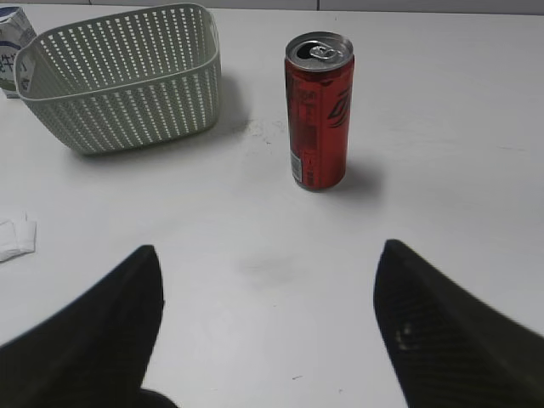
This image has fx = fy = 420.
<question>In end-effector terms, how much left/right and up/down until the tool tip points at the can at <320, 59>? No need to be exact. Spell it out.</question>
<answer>Four centimetres right and three centimetres up.</answer>
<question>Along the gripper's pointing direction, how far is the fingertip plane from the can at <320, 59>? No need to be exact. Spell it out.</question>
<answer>Twenty-two centimetres.</answer>
